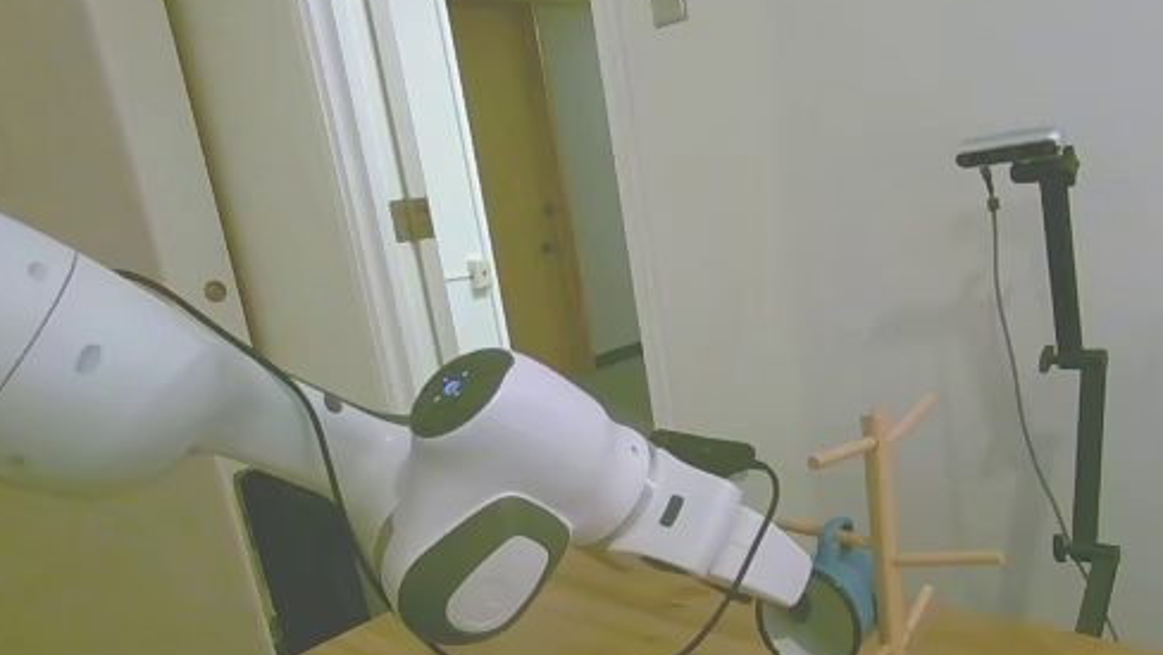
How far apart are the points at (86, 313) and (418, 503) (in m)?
0.20
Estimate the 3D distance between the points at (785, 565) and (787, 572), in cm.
0.6
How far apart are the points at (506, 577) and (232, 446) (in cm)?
18.1
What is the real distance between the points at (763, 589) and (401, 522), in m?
0.23
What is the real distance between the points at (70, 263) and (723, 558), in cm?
37.8
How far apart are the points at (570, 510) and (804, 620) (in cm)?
24.8
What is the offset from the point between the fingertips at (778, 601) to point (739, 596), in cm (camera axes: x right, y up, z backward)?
-3.1, 0.2, -1.1
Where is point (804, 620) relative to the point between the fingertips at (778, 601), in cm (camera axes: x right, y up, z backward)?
1.8, -0.9, 3.3
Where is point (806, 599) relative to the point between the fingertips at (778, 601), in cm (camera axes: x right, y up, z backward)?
2.0, 0.9, 3.6
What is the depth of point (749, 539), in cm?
60.2
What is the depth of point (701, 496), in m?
0.60
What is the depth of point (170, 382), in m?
0.43
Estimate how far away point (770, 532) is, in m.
0.61
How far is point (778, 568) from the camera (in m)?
0.61
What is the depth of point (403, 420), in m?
0.65
